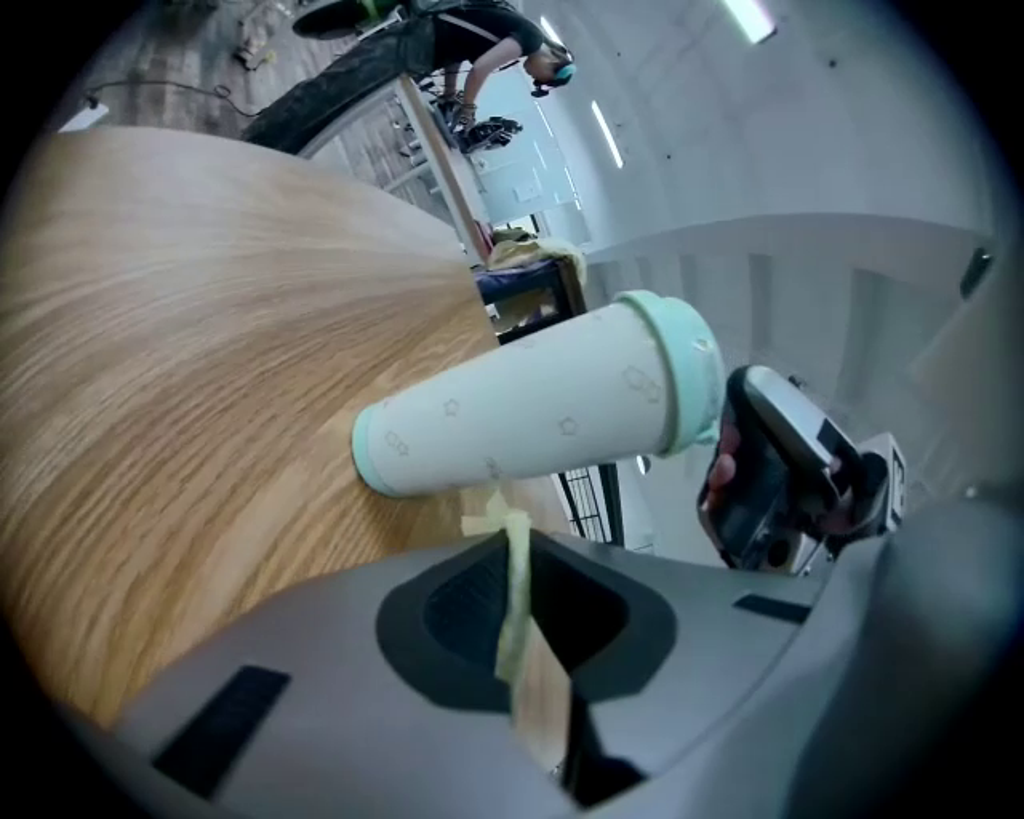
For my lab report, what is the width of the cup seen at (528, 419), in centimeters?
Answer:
6.3cm
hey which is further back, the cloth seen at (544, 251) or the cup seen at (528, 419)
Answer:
the cloth
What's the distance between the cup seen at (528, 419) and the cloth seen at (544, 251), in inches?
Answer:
27.5in
